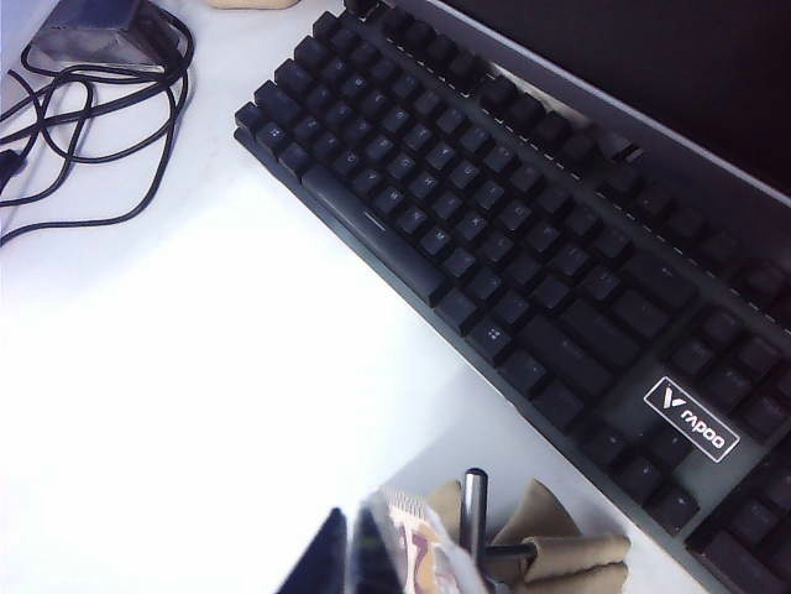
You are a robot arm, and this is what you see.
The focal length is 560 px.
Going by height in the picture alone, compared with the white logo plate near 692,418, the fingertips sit lower.
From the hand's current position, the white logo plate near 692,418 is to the right.
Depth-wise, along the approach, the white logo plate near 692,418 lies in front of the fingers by 13.4 cm.
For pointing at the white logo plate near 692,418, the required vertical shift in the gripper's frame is down.
